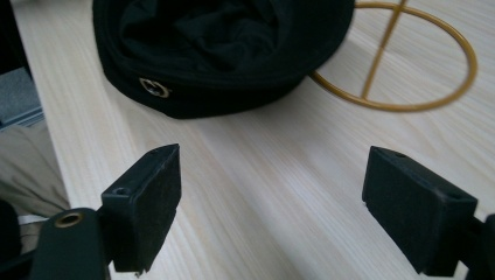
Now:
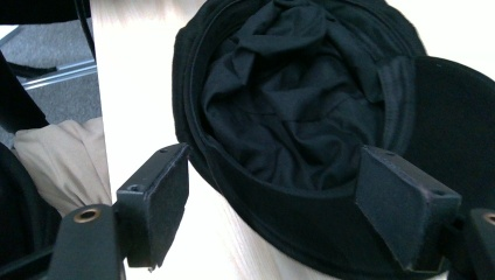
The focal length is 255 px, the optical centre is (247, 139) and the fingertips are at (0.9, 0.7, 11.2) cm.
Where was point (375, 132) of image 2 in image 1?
[273, 37]
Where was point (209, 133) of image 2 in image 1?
[129, 55]
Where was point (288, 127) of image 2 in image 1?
[197, 43]
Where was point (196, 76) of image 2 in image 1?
[111, 18]
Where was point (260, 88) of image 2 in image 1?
[173, 24]
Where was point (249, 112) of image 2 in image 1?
[170, 51]
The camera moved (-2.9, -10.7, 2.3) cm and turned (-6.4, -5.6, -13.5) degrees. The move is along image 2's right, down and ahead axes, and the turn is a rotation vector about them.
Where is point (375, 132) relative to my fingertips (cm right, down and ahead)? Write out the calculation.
In image 1: (273, 37)
Lens distortion: small
With the camera's turn undone = (273, 37) rotated by (6.4, 5.6, 13.5) degrees = (329, 13)
Shift in y = 13 − 132 = -119 px
Pixels from centre = 13 − 139 = -126 px
Depth = (focal length × move down − pixels from centre × move ahead) / shift = (255 × (-10.7) − (-126) × 2.3) / (-119) = (-2728.5 − (-289.8)) / (-119) = -2438.7 / (-119) = 20.5 cm
Right of the camera = (x − centre x) × depth / focal length = (375 − 247) × 20.5 / 255 = 10.3 cm
Down from the camera = (y − centre y) × depth / focal length = (132 − 139) × 20.5 / 255 = -0.6 cm
Offset = (right, down, depth) − fingertips = (10.3, -0.6, 20.5) − (0.9, 0.7, 11.2) = (9.4, -1.3, 9.3) cm
Between the fingers? no
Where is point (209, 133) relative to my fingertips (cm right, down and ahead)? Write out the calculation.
In image 1: (129, 55)
Lens distortion: small
With the camera's turn undone = (129, 55) rotated by (6.4, 5.6, 13.5) degrees = (179, 3)
Shift in y = 3 − 133 = -130 px
Pixels from centre = 3 − 139 = -136 px
Depth = (focal length × move down − pixels from centre × move ahead) / shift = (255 × (-10.7) − (-136) × 2.3) / (-130) = (-2728.5 − (-312.8)) / (-130) = -2415.7 / (-130) = 18.6 cm
Right of the camera = (x − centre x) × depth / focal length = (209 − 247) × 18.6 / 255 = -2.8 cm
Down from the camera = (y − centre y) × depth / focal length = (133 − 139) × 18.6 / 255 = -0.4 cm
Offset = (right, down, depth) − fingertips = (-2.8, -0.4, 18.6) − (0.9, 0.7, 11.2) = (-3.7, -1.1, 7.4) cm
Between the fingers? no
